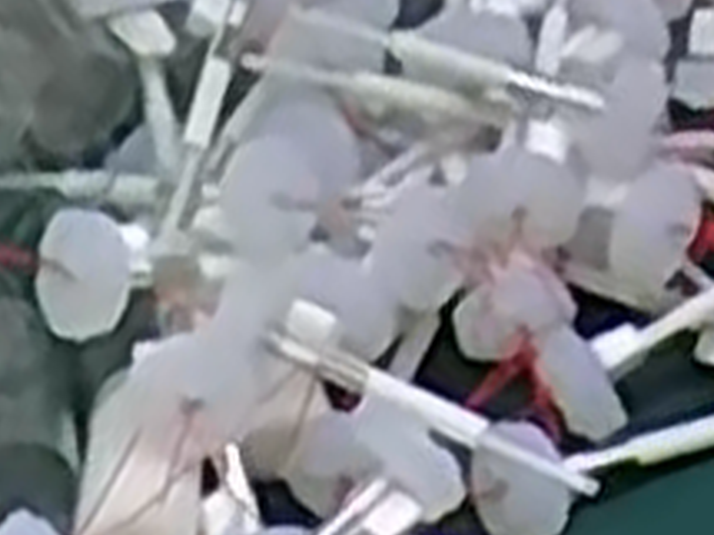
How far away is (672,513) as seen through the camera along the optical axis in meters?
0.400

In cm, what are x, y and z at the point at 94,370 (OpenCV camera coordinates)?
(-4.5, 1.8, 39.8)

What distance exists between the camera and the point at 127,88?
422 mm

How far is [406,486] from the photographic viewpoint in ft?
1.219

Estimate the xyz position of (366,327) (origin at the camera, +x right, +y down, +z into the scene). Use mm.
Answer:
(2, 10, 397)

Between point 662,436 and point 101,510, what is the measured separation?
0.100m

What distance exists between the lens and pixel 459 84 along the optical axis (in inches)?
16.23

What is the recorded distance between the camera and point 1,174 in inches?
16.28

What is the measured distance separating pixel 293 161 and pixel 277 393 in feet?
0.137

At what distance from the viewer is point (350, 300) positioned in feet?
1.287

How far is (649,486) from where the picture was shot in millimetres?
400

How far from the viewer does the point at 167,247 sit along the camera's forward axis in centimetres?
39.7

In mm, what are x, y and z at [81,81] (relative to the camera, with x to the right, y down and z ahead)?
(-50, -34, 426)

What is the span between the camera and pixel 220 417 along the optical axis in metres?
0.376
